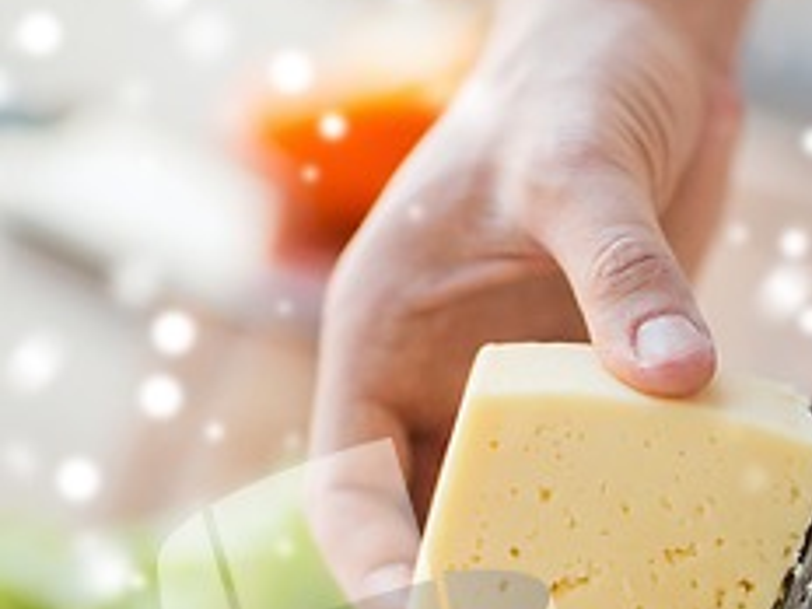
1. Guess how far the cheese block is from the lens.
A: 11.0 inches B: 7.0 inches C: 17.2 inches D: 27.0 inches
D
